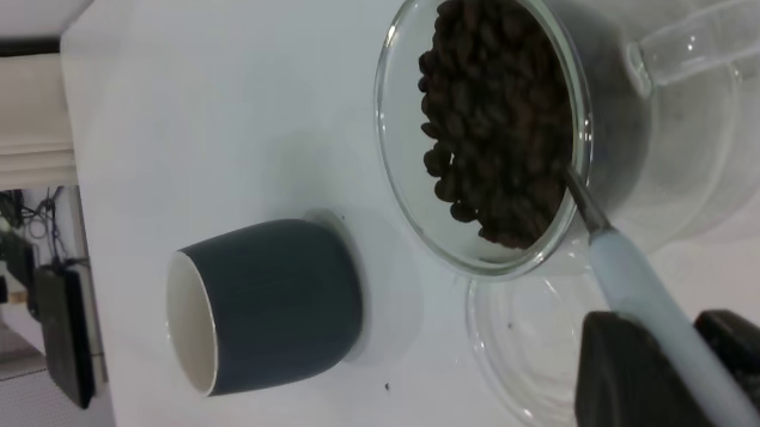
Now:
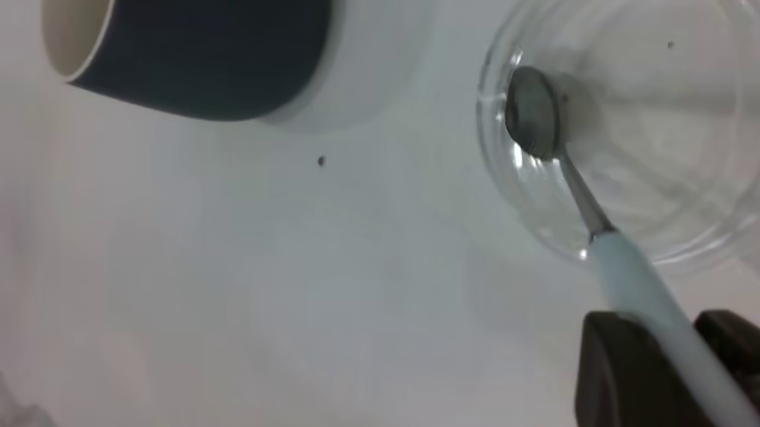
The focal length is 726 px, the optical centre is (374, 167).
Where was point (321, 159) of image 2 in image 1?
[386, 385]
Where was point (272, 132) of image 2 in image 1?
[350, 368]
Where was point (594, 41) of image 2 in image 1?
[512, 287]
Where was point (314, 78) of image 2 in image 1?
[363, 326]
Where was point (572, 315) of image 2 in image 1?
out of view
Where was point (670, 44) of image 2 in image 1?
[551, 286]
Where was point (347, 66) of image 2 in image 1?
[381, 315]
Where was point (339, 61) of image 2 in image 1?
[375, 312]
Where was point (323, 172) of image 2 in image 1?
[391, 395]
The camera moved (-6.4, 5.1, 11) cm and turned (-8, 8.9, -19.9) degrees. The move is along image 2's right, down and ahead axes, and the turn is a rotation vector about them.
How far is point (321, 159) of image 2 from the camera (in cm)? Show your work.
In image 1: (386, 385)
Lens distortion: small
Corrected for the turn = (386, 385) rotated by (8, -8.9, 19.9) degrees = (219, 255)
Disparity in x = 219 - 321 = -102 px
Pixels from centre = 219 - 374 = -155 px
Depth = (focal length × move right - pixels from centre × move ahead) / disparity = (726 × (-6.4) - (-155) × 11) / (-102) = (-4646.4 - (-1705)) / (-102) = -2941.4 / (-102) = 28.8 cm
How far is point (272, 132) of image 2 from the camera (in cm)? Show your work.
In image 1: (350, 368)
Lens distortion: small
Corrected for the turn = (350, 368) rotated by (8, -8.9, 19.9) degrees = (190, 228)
Disparity in y = 228 - 132 = 96 px
Pixels from centre = 228 - 167 = 61 px
Depth = (focal length × move down - pixels from centre × move ahead) / disparity = (726 × 5.1 - 61 × 11) / 96 = (3702.6 - 671) / 96 = 3031.6 / 96 = 31.6 cm
